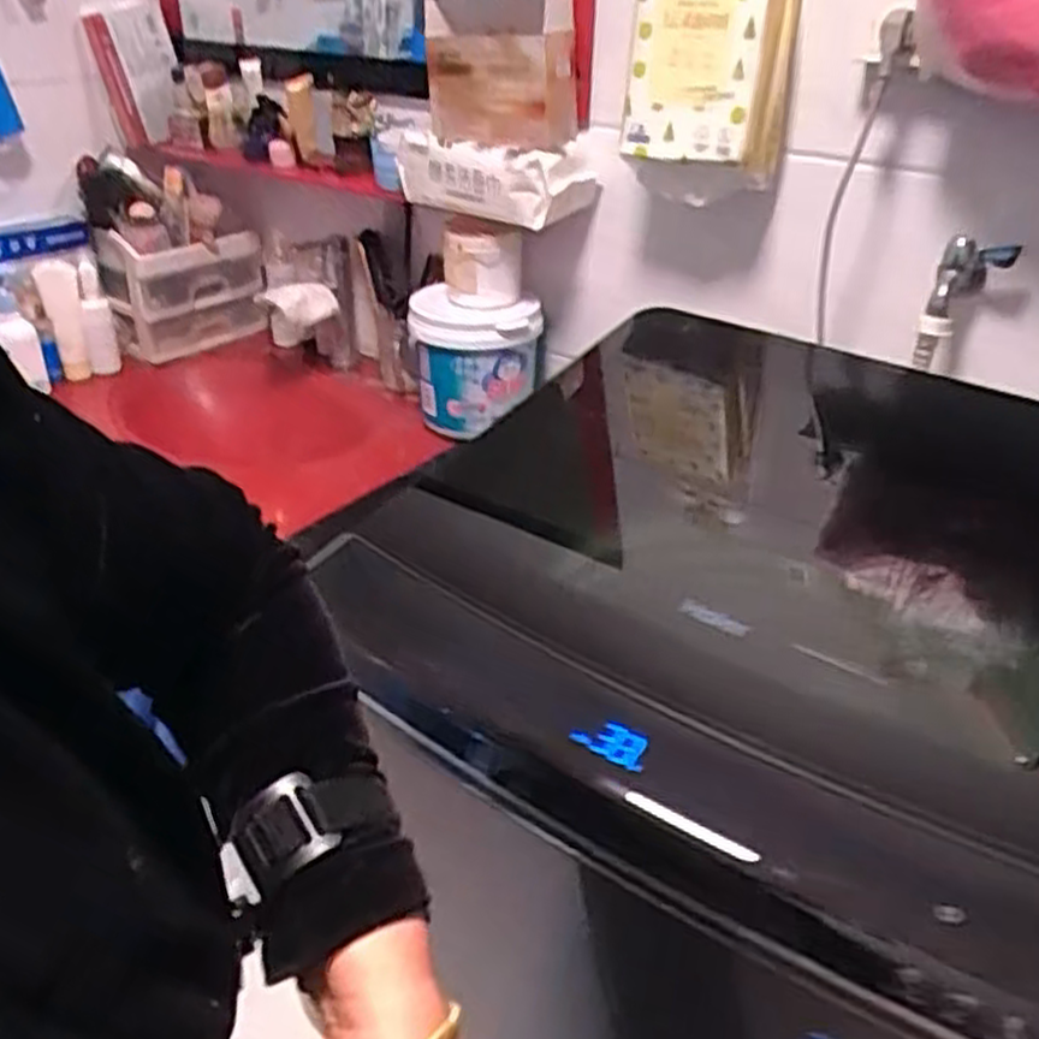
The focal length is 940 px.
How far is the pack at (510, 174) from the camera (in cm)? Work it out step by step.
Opposite edges: (398, 173), (598, 189)
Real size ≈ 25.9 cm
Size in the image = √((598 - 398)² + (189 - 173)²) = 201 px
Depth = focal length · real size / size in the image = 940 · 25.9 / 201 = 121.1 cm
